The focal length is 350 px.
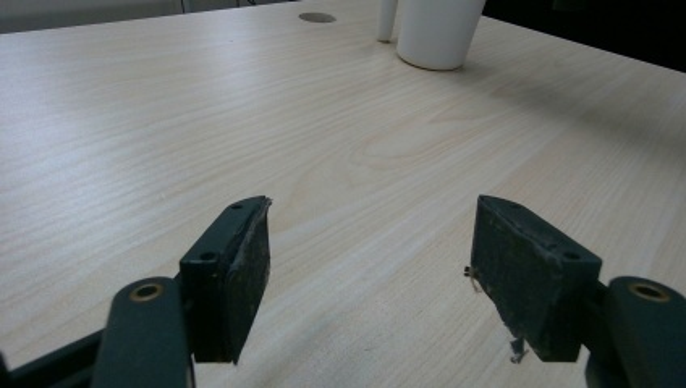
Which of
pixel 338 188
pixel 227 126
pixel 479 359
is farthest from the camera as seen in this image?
pixel 227 126

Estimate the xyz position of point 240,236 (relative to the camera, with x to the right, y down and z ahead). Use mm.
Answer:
(-23, 10, 79)

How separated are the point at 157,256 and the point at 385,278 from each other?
0.098m

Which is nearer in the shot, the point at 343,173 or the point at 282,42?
the point at 343,173

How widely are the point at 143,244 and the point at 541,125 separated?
28.5 centimetres

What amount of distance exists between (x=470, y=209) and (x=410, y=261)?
55 millimetres

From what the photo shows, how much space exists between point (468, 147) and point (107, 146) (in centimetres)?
22.6

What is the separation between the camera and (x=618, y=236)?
0.612 feet

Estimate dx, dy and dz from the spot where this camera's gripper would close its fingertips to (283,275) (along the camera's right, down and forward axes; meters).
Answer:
(-0.034, 0.027, 0.033)

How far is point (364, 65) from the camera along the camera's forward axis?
33.7 cm

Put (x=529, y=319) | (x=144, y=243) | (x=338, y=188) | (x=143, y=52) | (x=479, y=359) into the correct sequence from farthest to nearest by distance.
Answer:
(x=143, y=52)
(x=338, y=188)
(x=144, y=243)
(x=479, y=359)
(x=529, y=319)

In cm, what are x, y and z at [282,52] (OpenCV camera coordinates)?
(-5.9, -13.9, 34.4)

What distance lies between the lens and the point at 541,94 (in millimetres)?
326

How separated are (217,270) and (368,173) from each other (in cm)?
14.7

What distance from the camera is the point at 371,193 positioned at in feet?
0.633

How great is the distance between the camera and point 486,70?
36.2cm

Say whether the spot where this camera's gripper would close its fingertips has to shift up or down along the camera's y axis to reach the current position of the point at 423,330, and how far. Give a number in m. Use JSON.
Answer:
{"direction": "down", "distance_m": 0.045}

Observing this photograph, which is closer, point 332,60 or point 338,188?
point 338,188

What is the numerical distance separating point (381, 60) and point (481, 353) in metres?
0.295

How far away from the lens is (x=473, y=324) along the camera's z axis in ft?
0.455

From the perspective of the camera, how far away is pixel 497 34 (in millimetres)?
470

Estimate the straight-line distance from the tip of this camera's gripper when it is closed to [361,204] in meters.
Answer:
0.072

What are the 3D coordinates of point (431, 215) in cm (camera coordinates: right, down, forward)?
(4.6, 1.1, 18.4)

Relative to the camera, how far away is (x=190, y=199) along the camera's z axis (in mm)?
176

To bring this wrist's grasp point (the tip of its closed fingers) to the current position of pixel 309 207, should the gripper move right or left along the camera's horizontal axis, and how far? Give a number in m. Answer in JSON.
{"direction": "left", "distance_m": 0.027}

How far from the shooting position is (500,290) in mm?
87
